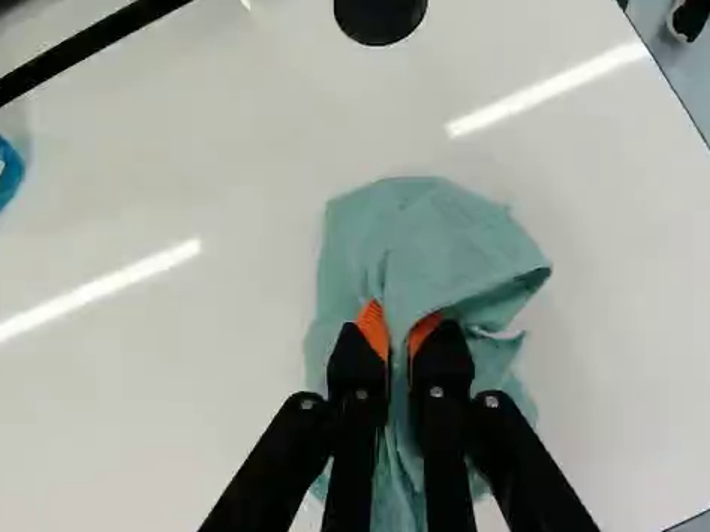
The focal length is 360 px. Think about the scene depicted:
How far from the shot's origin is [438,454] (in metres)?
0.106

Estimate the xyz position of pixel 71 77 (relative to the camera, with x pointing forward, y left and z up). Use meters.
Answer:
(0.384, 0.288, 0.193)

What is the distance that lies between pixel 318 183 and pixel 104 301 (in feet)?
0.733

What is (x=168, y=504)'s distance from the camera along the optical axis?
1.068 ft

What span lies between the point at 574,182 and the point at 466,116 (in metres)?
0.109

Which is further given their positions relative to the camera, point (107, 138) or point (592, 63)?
point (107, 138)

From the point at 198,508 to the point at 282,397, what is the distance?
11.5 centimetres

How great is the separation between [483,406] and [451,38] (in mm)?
324

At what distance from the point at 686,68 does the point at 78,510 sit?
1.629 metres

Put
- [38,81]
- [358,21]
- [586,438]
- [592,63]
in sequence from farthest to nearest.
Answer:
[38,81] > [358,21] > [592,63] > [586,438]

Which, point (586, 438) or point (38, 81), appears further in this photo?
point (38, 81)

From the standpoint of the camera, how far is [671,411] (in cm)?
25.3

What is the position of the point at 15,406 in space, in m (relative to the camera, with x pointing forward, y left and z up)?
(0.359, 0.306, -0.127)

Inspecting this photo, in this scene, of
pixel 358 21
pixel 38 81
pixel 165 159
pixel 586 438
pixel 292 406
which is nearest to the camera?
pixel 292 406

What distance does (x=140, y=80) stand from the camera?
370 millimetres

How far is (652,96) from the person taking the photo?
0.274 m

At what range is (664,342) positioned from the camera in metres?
0.260

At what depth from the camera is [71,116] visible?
0.380 meters

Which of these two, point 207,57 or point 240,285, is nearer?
point 240,285

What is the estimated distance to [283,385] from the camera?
12.44 inches

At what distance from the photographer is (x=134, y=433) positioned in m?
0.336

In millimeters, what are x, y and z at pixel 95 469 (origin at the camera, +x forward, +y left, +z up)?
(340, 222, -175)

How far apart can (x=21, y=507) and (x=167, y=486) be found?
140 millimetres
